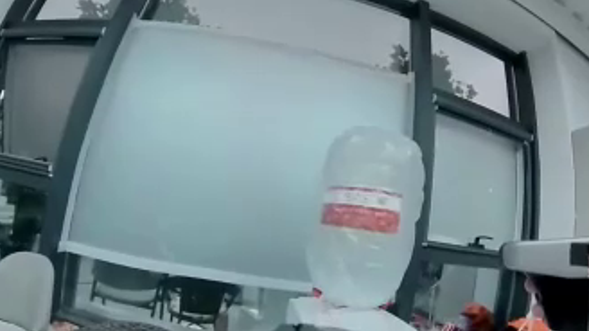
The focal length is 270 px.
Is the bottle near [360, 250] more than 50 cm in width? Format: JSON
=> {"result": false}
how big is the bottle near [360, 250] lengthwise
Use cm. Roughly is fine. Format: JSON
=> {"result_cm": 43}
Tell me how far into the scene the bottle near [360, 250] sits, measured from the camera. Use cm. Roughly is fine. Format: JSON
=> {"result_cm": 60}
